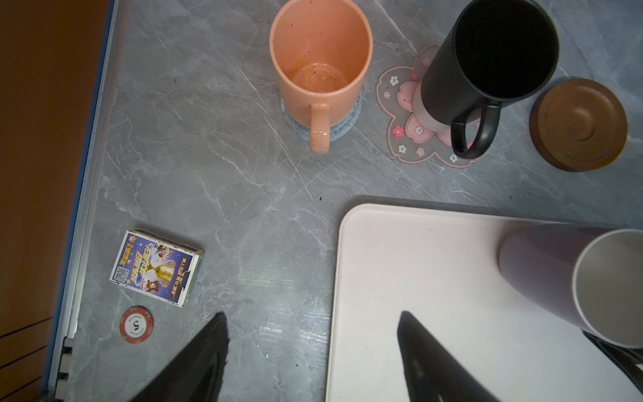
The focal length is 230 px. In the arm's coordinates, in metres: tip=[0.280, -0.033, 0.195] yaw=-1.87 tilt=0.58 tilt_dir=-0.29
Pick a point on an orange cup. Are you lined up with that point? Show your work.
Orange cup: pixel (320, 31)
Spot straight below the gripper: (312, 259)
Offset right in the picture ~ 0.009 m
Offset up in the picture ~ 0.228 m
Picture right, in the arm's axes = (cos(yaw), sin(yaw)) = (cos(-1.87), sin(-1.87)) = (-0.295, -0.956)
Picture up, in the arm's axes = (-sin(yaw), cos(yaw)) = (0.956, -0.295)
Move = offset right * picture right + offset up * picture up = 0.009 * (-0.295, -0.956) + 0.228 * (0.956, -0.295) = (0.215, -0.076) m
Goal = tip + move = (0.280, -0.033) + (0.215, -0.076) = (0.495, -0.109) m
Length of the move = sqrt(0.215**2 + (-0.076)**2) = 0.228 m
Lined up (within 0.02 m)? 0.228 >= 0.02, so no
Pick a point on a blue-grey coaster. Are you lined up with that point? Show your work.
Blue-grey coaster: pixel (338, 134)
Spot straight below the gripper: (312, 259)
Offset right in the picture ~ 0.033 m
Offset up in the picture ~ 0.146 m
Picture right, in the arm's axes = (cos(yaw), sin(yaw)) = (cos(-1.87), sin(-1.87)) = (-0.295, -0.956)
Picture up, in the arm's axes = (-sin(yaw), cos(yaw)) = (0.956, -0.295)
Move = offset right * picture right + offset up * picture up = 0.033 * (-0.295, -0.956) + 0.146 * (0.956, -0.295) = (0.130, -0.075) m
Goal = tip + move = (0.280, -0.033) + (0.130, -0.075) = (0.410, -0.108) m
Length of the move = sqrt(0.130**2 + (-0.075)**2) = 0.150 m
Lined up (within 0.02 m)? 0.150 >= 0.02, so no
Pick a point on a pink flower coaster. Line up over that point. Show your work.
Pink flower coaster: pixel (416, 144)
Spot straight below the gripper: (312, 259)
Offset right in the picture ~ 0.133 m
Offset up in the picture ~ 0.135 m
Picture right, in the arm's axes = (cos(yaw), sin(yaw)) = (cos(-1.87), sin(-1.87)) = (-0.295, -0.956)
Picture up, in the arm's axes = (-sin(yaw), cos(yaw)) = (0.956, -0.295)
Move = offset right * picture right + offset up * picture up = 0.133 * (-0.295, -0.956) + 0.135 * (0.956, -0.295) = (0.090, -0.167) m
Goal = tip + move = (0.280, -0.033) + (0.090, -0.167) = (0.370, -0.200) m
Length of the move = sqrt(0.090**2 + (-0.167)**2) = 0.190 m
Lined up before moving (within 0.02 m)? 0.190 >= 0.02, so no
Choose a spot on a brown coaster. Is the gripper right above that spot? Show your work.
Brown coaster: pixel (577, 120)
Spot straight below the gripper: (312, 259)
Offset right in the picture ~ 0.333 m
Offset up in the picture ~ 0.160 m
Picture right, in the arm's axes = (cos(yaw), sin(yaw)) = (cos(-1.87), sin(-1.87)) = (-0.295, -0.956)
Picture up, in the arm's axes = (-sin(yaw), cos(yaw)) = (0.956, -0.295)
Move = offset right * picture right + offset up * picture up = 0.333 * (-0.295, -0.956) + 0.160 * (0.956, -0.295) = (0.055, -0.366) m
Goal = tip + move = (0.280, -0.033) + (0.055, -0.366) = (0.335, -0.399) m
Length of the move = sqrt(0.055**2 + (-0.366)**2) = 0.370 m
Lined up (within 0.02 m)? 0.370 >= 0.02, so no
